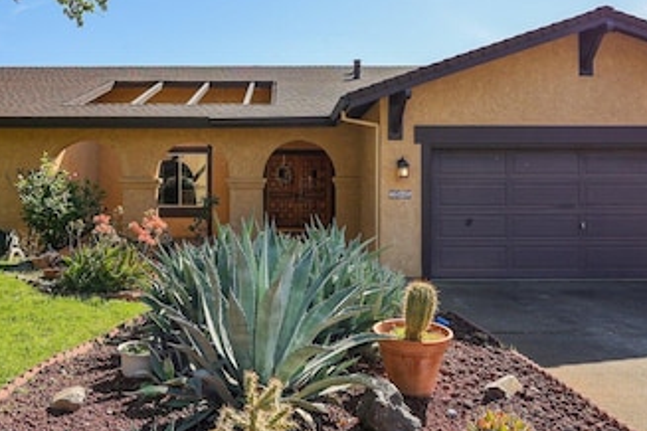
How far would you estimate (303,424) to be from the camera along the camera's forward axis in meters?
3.27

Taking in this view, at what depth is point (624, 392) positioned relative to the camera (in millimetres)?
4756

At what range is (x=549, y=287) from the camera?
9474mm

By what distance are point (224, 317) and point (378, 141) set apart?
23.4 feet

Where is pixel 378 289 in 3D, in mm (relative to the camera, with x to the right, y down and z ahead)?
(399, 544, 4449)

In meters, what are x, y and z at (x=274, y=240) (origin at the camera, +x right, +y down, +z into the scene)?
(-0.39, 0.18, 4.51)

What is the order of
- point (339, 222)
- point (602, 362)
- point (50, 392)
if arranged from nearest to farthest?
point (50, 392) → point (602, 362) → point (339, 222)

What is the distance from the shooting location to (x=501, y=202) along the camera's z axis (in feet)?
33.3

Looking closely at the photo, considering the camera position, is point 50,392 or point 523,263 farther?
point 523,263

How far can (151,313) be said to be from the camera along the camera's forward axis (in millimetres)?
4510

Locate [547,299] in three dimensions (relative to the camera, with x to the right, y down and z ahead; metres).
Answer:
(3.10, 1.16, 8.53)

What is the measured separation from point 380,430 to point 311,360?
0.55 meters

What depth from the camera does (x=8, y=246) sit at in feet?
37.2

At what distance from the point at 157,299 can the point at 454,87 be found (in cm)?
718

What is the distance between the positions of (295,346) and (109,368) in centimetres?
211

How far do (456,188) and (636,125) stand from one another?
3164 millimetres

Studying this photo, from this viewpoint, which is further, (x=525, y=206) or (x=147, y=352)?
(x=525, y=206)

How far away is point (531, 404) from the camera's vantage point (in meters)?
4.11

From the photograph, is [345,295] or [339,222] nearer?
[345,295]

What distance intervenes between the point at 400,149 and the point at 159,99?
731 centimetres

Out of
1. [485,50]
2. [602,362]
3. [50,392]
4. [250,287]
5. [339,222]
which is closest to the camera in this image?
[250,287]

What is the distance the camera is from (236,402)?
3.25 meters

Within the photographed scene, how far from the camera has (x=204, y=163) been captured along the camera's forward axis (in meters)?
17.3
